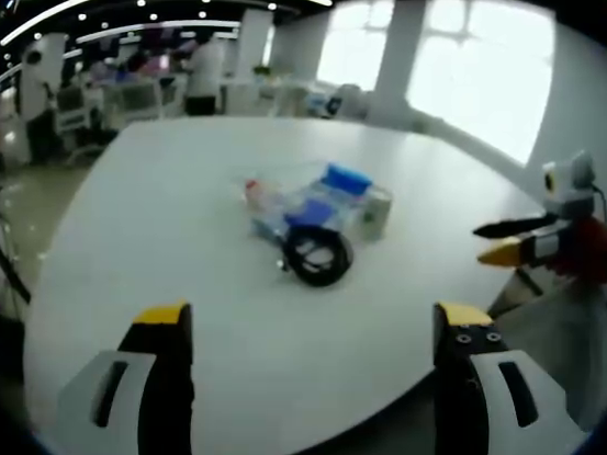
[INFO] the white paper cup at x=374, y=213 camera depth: 1.3 ft
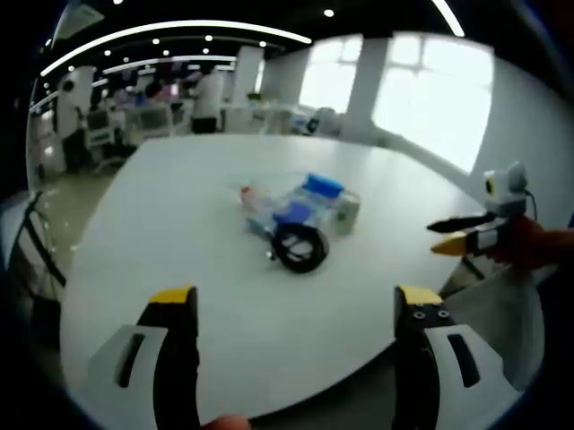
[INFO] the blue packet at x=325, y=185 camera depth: 1.8 ft
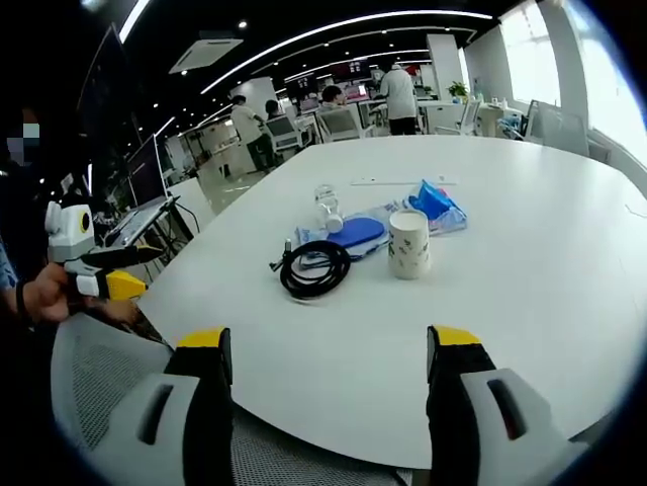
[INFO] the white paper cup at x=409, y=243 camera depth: 0.9 ft
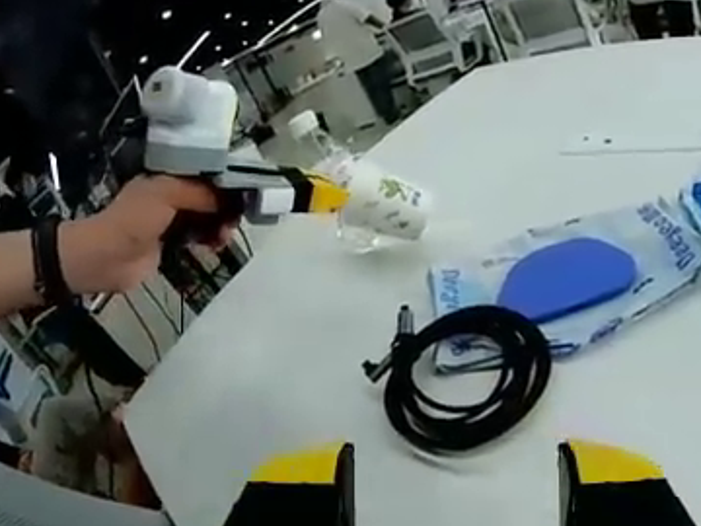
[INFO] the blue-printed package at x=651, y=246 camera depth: 0.8 ft
